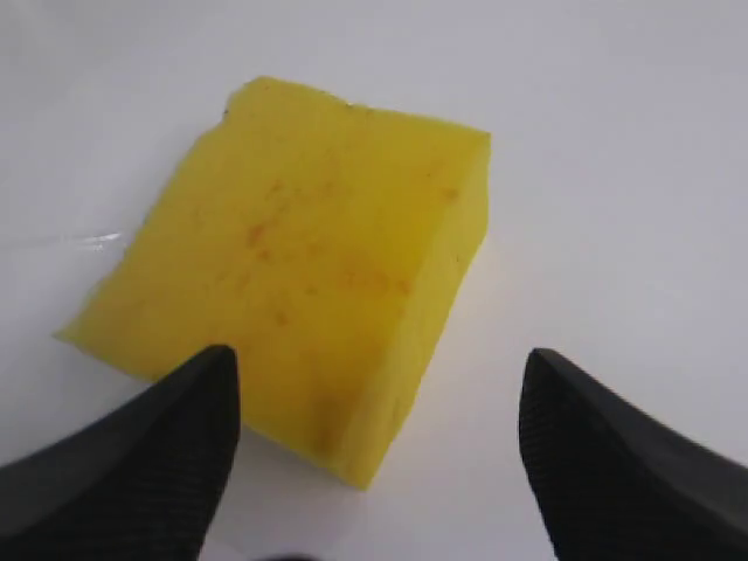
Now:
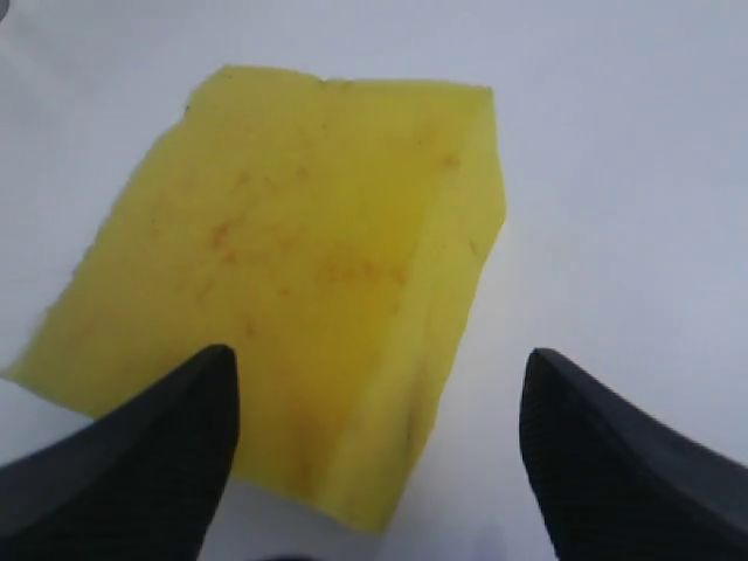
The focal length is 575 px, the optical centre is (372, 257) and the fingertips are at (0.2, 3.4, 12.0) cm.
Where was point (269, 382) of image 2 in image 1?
[295, 363]
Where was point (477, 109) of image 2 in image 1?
[476, 151]
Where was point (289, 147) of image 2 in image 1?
[317, 165]
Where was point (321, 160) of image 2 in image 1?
[345, 180]
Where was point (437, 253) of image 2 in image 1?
[434, 268]
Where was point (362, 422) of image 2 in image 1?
[369, 405]
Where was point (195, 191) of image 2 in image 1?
[234, 195]
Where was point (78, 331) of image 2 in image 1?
[129, 306]
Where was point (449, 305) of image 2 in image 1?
[436, 308]
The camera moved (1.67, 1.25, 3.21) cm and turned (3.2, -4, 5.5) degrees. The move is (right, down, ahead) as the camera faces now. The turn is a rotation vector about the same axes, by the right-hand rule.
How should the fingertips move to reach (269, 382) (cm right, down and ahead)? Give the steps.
Same point in image 1: (295, 363)
Lens distortion: small
Corrected for the turn = (295, 363) rotated by (-3.2, 4, -5.5) degrees = (347, 401)
Shift in x = 347 - 269 = 78 px
Pixels from centre = 347 - 372 = -25 px
Depth = (focal length * move right - pixels from centre * move ahead) / shift = (575 * 1.67 - (-25) * 3.21) / 78 = (960.25 - (-80.25)) / 78 = 1040.5 / 78 = 13.3 cm
Right of the camera = (x - centre x) * depth / focal length = (269 - 372) * 13.3 / 575 = -2.4 cm
Down from the camera = (y - centre y) * depth / focal length = (382 - 257) * 13.3 / 575 = 2.9 cm
Offset = (right, down, depth) - fingertips = (-2.4, 2.9, 13.3) - (0.2, 3.4, 12.0) = (-2.6, -0.5, 1.3) cm
Would the fingertips close on that exact spot? maybe
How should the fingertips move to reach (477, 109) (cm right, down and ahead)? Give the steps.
Same point in image 1: (476, 151)
Lens distortion: small
Corrected for the turn = (476, 151) rotated by (-3.2, 4, -5.5) degrees = (508, 171)
Shift in y = 171 - 109 = 62 px
Pixels from centre = 171 - 257 = -86 px
Depth = (focal length * move down - pixels from centre * move ahead) / shift = (575 * 1.25 - (-86) * 3.21) / 62 = (718.75 - (-276.06)) / 62 = 994.81 / 62 = 16.0 cm
Right of the camera = (x - centre x) * depth / focal length = (477 - 372) * 16.0 / 575 = 2.9 cm
Down from the camera = (y - centre y) * depth / focal length = (109 - 257) * 16.0 / 575 = -4.1 cm
Offset = (right, down, depth) - fingertips = (2.9, -4.1, 16.0) - (0.2, 3.4, 12.0) = (2.7, -7.5, 4.0) cm
Would the fingertips close on that exact spot? no
